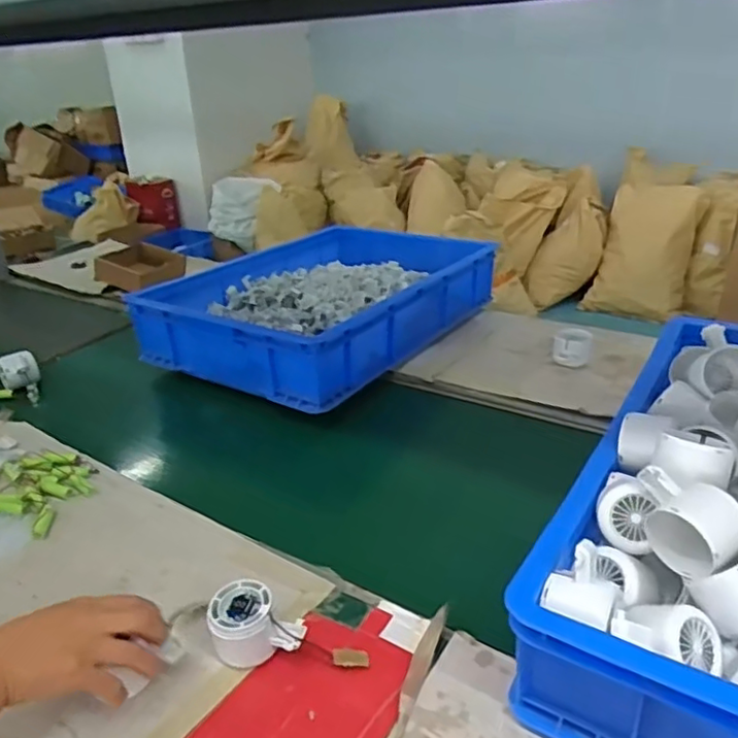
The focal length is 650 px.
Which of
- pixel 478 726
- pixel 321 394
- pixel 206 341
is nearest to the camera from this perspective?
pixel 478 726

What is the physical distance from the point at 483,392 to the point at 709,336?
1.059 ft

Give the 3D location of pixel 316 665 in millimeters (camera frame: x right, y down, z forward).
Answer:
(-44, 252, 555)

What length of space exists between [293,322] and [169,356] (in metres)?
0.21

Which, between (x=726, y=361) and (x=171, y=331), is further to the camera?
(x=171, y=331)

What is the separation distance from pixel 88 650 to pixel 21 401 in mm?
651

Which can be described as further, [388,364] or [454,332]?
[454,332]

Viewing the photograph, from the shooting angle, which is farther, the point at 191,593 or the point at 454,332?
the point at 454,332

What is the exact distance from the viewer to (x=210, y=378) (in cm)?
102.6

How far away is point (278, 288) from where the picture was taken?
49.44 inches

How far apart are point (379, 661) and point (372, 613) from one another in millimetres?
48

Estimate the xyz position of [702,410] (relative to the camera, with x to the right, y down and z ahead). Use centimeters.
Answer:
(32.6, 4.1, 63.7)

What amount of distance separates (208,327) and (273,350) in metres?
0.14

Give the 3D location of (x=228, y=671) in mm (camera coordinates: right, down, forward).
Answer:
(-122, 263, 565)

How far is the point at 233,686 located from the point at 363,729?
0.395 ft

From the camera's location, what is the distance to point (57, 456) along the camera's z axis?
0.85m

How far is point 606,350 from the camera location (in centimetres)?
106.0

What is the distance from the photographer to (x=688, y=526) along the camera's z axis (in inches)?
18.38

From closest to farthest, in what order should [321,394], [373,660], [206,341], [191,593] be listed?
[373,660], [191,593], [321,394], [206,341]

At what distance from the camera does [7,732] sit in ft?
1.67

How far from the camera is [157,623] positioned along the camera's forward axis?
0.55 m

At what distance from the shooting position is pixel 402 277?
115.7 cm

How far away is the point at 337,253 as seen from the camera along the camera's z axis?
4.752 feet
